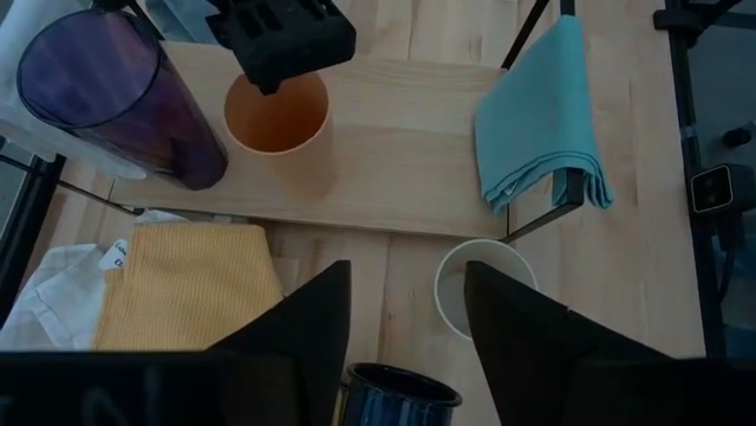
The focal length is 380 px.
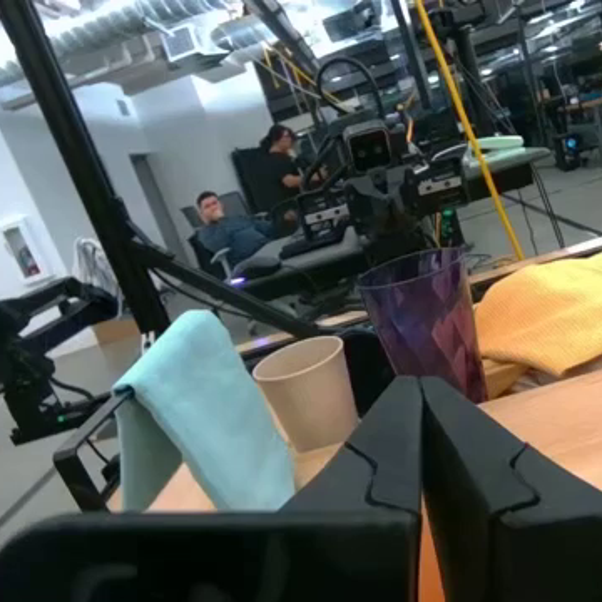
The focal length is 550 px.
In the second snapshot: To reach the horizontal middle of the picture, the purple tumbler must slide left.
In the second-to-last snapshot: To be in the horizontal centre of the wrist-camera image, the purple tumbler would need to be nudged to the right.
